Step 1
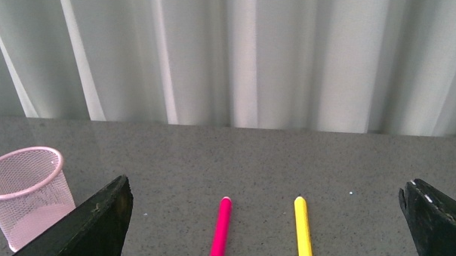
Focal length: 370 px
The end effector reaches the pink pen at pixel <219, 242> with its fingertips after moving 27 millimeters left, 263 millimeters down and 199 millimeters forward.
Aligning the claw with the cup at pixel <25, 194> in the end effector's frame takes 213 millimeters left and 171 millimeters down.
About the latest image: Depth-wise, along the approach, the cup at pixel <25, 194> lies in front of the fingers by 175 millimeters.
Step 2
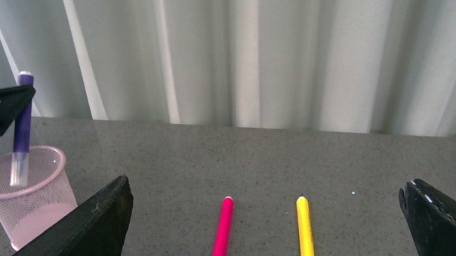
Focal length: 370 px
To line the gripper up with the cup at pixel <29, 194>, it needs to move 203 millimeters left.
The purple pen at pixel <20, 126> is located 354 millimeters from the end effector's fingertips.
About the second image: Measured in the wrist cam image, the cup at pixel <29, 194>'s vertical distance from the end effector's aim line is 165 millimeters down.
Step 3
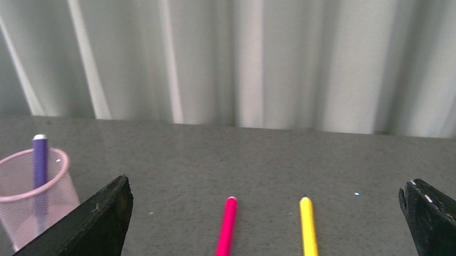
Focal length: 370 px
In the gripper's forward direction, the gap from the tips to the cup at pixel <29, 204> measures 179 millimeters.
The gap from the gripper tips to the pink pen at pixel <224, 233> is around 340 millimeters.
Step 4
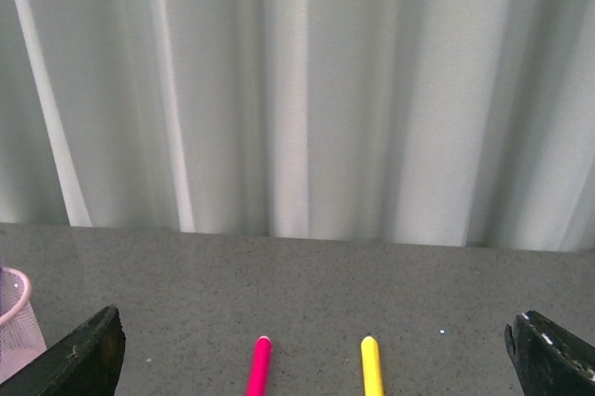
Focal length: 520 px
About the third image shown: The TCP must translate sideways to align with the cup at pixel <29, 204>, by 216 millimeters left.
